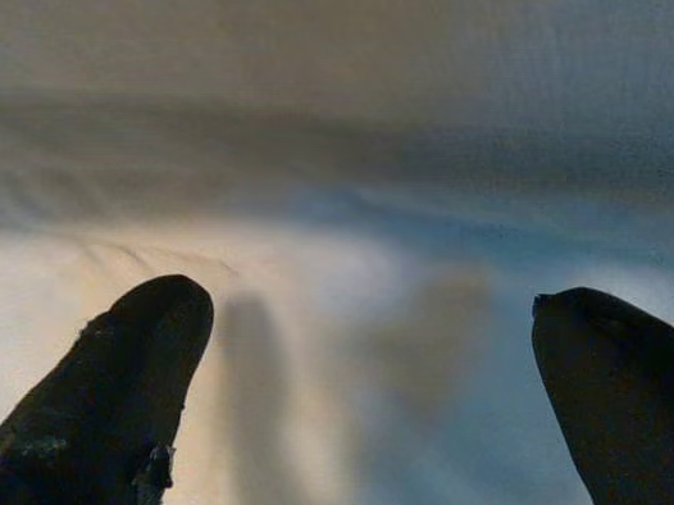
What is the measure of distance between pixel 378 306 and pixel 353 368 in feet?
0.059

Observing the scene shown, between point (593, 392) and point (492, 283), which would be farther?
point (492, 283)

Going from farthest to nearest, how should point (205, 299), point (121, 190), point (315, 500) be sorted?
1. point (121, 190)
2. point (315, 500)
3. point (205, 299)

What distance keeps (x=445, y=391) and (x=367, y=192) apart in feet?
0.185

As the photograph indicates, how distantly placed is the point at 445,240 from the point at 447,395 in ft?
0.132

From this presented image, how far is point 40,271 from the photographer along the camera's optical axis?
0.162 metres

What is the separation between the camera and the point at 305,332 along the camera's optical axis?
0.473ft

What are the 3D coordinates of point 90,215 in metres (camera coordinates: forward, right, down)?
(0.164, -0.078, -0.011)

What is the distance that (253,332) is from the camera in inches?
5.77

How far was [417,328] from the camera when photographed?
0.456 feet

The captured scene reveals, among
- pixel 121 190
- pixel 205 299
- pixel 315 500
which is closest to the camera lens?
pixel 205 299

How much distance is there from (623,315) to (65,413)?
7.9cm

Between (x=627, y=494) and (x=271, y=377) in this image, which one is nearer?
(x=627, y=494)

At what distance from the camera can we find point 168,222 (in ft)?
0.517

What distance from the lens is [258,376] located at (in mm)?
144

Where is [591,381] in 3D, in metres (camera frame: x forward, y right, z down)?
(0.083, 0.040, 0.020)

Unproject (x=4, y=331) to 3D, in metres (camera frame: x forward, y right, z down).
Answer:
(0.158, -0.103, 0.024)

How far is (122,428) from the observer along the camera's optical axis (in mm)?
63

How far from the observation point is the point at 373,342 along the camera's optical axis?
0.141 meters

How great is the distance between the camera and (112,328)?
0.074 m

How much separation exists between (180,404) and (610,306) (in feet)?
0.235

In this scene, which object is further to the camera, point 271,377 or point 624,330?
point 271,377
